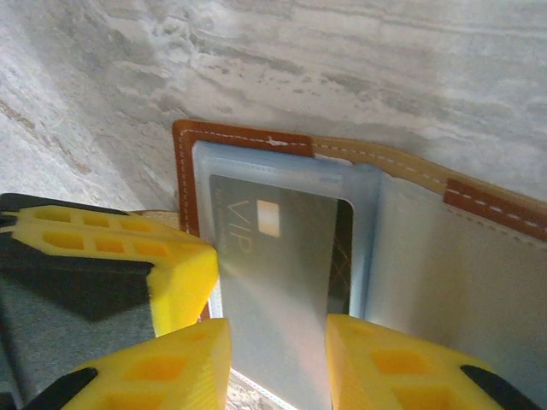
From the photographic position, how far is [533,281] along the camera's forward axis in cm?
7.8

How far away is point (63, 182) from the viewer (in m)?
0.20

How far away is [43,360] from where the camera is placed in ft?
0.27

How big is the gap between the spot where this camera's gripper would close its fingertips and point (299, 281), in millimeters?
19

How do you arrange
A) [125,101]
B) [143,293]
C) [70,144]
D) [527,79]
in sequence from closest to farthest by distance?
[527,79]
[143,293]
[125,101]
[70,144]

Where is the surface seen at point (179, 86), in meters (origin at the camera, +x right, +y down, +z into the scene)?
(-0.035, -0.044, 0.122)

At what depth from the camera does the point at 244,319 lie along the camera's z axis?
13.0 cm

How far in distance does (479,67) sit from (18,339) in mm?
121

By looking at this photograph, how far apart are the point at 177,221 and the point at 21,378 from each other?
0.252ft

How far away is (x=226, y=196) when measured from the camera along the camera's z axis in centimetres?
11.3

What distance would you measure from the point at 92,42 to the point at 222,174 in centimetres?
8.9

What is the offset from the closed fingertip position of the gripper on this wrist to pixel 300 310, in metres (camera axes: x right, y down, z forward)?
(0.008, 0.000, 0.019)

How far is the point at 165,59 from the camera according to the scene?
121 mm

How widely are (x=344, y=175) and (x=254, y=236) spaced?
0.04m

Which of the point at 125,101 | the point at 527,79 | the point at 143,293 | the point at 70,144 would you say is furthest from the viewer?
the point at 70,144

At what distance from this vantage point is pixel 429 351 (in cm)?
6.9

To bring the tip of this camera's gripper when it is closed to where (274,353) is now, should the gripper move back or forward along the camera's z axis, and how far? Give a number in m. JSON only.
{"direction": "forward", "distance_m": 0.034}

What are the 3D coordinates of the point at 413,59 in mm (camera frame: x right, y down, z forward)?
(33, -35, 79)

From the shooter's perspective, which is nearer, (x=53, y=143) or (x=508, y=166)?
(x=508, y=166)

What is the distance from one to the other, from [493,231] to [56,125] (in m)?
0.21

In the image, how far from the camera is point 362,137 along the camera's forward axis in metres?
0.09

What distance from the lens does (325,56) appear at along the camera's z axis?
90 millimetres

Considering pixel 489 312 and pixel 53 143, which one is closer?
pixel 489 312

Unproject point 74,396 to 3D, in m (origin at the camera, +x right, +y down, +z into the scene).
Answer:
(-0.034, 0.033, 0.056)

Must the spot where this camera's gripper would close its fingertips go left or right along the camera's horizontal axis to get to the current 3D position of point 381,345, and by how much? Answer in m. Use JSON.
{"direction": "right", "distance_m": 0.022}

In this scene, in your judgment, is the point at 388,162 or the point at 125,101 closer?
the point at 388,162
